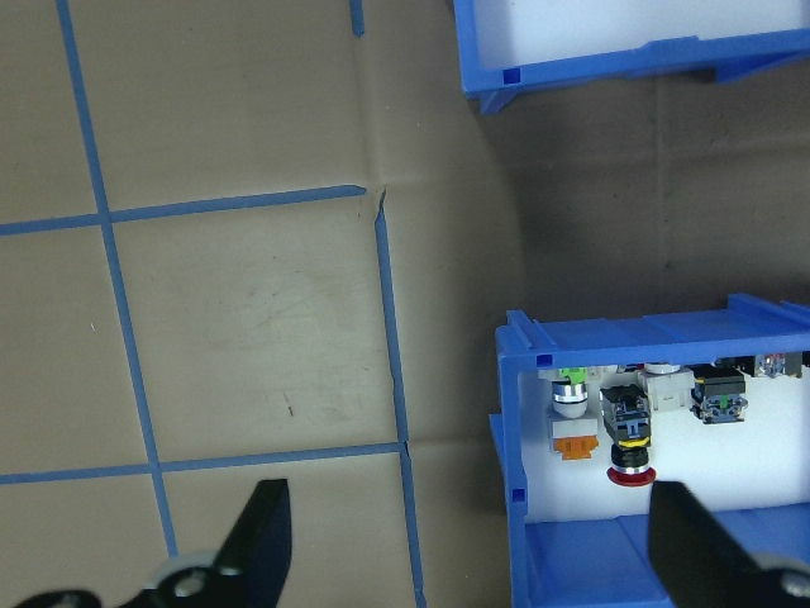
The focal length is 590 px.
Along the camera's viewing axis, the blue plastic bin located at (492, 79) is 35.0 centimetres out.
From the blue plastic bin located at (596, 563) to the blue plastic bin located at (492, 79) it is 37.1 centimetres.
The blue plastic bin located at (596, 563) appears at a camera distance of 46.3 centimetres.
